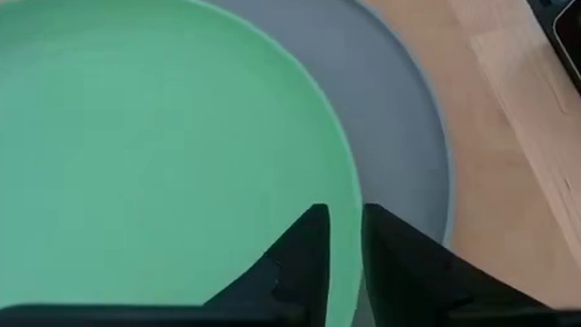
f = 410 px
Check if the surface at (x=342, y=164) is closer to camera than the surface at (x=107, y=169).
Yes.

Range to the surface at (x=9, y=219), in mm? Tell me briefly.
About 197 mm.

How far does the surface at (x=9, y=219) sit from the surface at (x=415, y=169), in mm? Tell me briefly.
Roughly 197 mm.

